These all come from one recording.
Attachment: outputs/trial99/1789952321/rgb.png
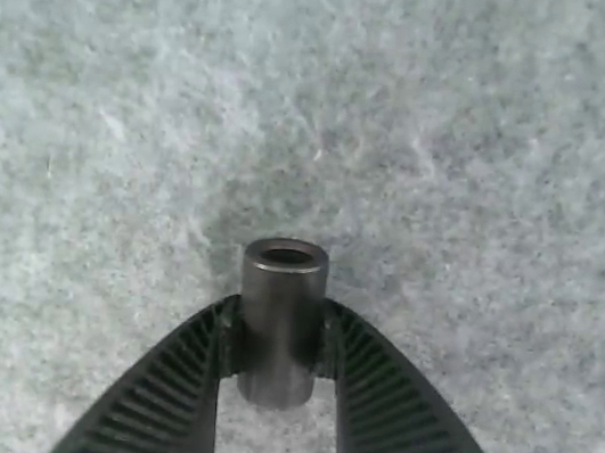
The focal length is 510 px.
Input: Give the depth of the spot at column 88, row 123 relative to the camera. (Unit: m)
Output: Around 0.121 m.
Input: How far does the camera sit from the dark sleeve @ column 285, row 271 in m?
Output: Around 0.104 m.
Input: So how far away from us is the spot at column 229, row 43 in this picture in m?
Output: Around 0.116 m.
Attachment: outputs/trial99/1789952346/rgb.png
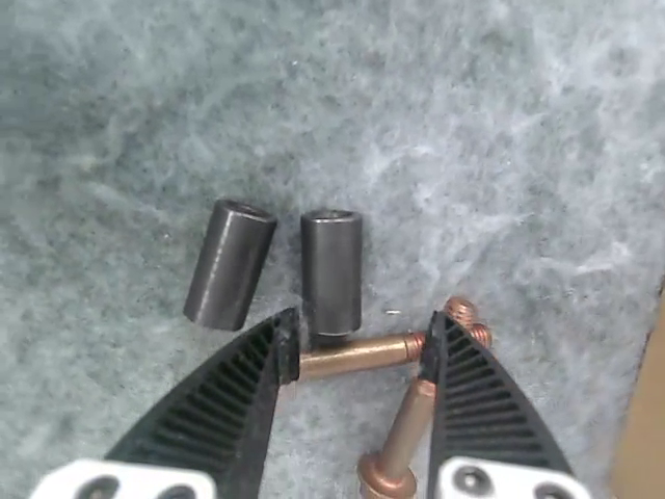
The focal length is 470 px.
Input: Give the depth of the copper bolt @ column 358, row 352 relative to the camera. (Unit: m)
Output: Around 0.147 m.
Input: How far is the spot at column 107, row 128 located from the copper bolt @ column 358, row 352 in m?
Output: Around 0.098 m.
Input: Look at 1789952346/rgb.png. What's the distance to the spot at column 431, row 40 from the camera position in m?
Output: Around 0.134 m.
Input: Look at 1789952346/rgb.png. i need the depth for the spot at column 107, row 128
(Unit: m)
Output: Around 0.131 m.
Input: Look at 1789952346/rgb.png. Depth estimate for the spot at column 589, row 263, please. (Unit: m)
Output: Around 0.153 m.
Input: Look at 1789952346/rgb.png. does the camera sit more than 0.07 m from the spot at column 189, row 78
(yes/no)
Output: Yes.
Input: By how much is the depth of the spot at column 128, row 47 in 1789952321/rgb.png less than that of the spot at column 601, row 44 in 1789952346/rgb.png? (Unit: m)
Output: 0.022 m.
